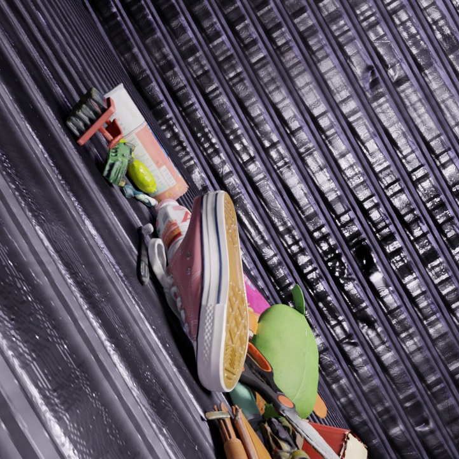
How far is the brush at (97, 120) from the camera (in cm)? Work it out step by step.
Opposite edges: (91, 87), (111, 148)
True size across the line of sight ~ 8.6 cm
Size in pixels = sqrt((111 - 91)**2 + (148 - 87)**2) = 64 px
Focal length ~ 580 px
Distance from the camera = focal length * true size / size in pixels = 580 * 8.6 / 64 = 77.9 cm
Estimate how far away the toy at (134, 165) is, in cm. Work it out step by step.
Opposite edges: (120, 140), (153, 193)
True size across the line of sight ~ 10.3 cm
Size in pixels = sqrt((153 - 120)**2 + (193 - 140)**2) = 62 px
Distance from the camera = focal length * true size / size in pixels = 580 * 10.3 / 62 = 96.4 cm
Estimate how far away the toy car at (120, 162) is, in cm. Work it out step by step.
Opposite edges: (128, 142), (108, 182)
True size across the line of sight ~ 6.1 cm
Size in pixels = sqrt((128 - 108)**2 + (182 - 142)**2) = 45 px
Distance from the camera = focal length * true size / size in pixels = 580 * 6.1 / 45 = 78.6 cm
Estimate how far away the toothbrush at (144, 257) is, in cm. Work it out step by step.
Opposite edges: (146, 224), (143, 285)
True size across the line of sight ~ 7.2 cm
Size in pixels = sqrt((146 - 143)**2 + (285 - 224)**2) = 61 px
Distance from the camera = focal length * true size / size in pixels = 580 * 7.2 / 61 = 68.5 cm
